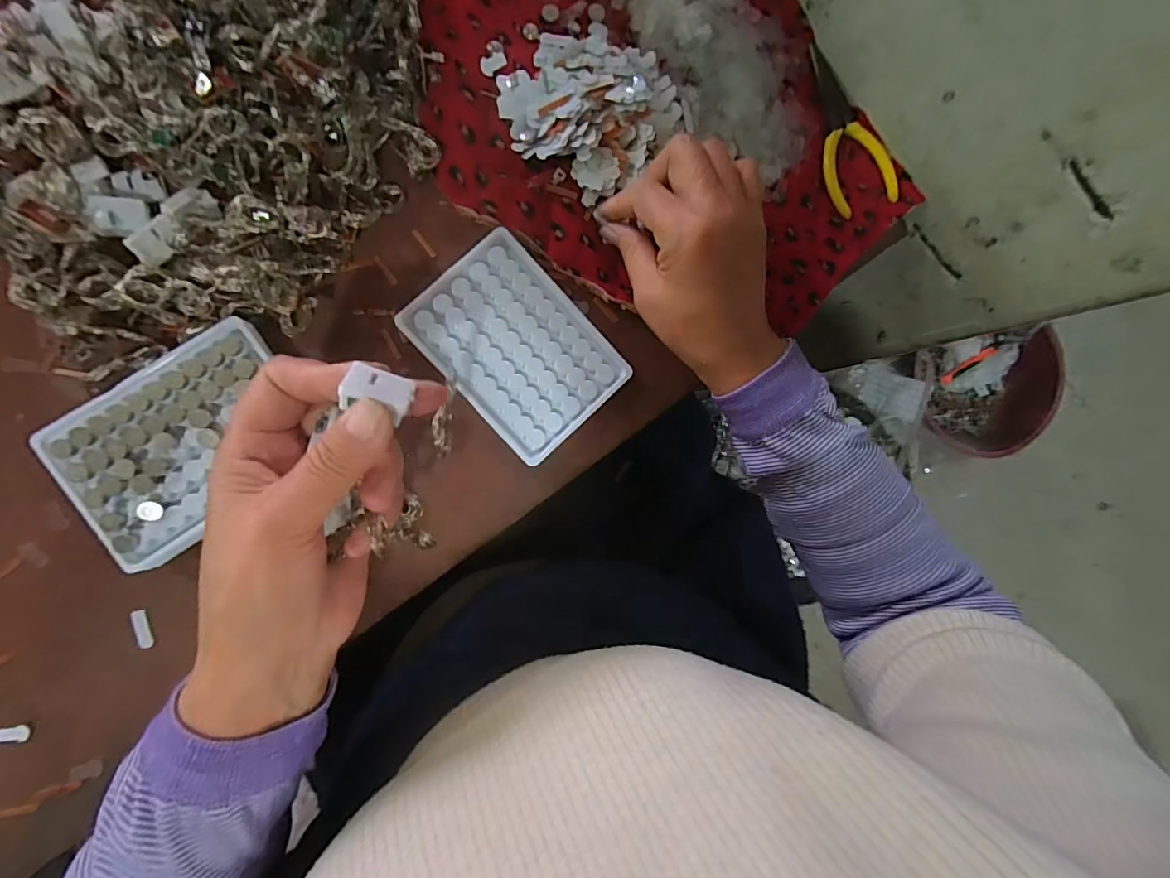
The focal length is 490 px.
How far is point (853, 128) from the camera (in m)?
0.351
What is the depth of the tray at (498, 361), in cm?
32.5
